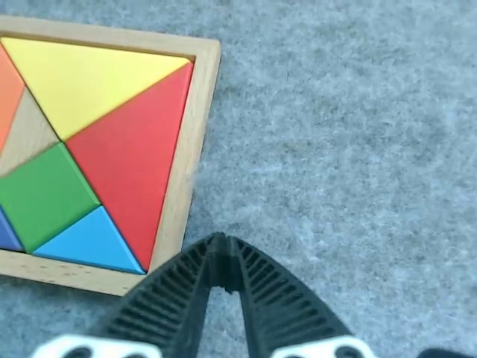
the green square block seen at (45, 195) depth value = 140 millimetres
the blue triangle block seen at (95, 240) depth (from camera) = 135 millimetres
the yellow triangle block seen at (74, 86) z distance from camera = 153 millimetres
